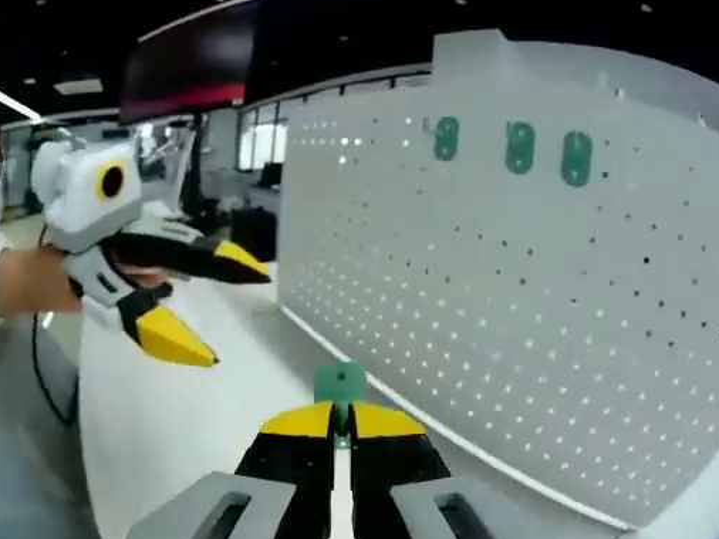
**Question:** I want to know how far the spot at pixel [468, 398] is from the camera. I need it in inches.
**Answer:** Close to 11.4 in.

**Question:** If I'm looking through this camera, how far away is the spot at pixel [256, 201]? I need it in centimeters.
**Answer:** Approximately 297.7 cm.

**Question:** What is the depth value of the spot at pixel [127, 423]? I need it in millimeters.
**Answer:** It's roughly 236 mm from the lens.

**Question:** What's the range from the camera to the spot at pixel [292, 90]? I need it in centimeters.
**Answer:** Roughly 468.6 cm from the viewpoint.

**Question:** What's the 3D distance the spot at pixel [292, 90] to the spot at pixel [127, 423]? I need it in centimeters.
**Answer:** Around 570.2 cm, point to point.

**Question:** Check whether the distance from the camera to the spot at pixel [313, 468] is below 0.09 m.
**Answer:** yep

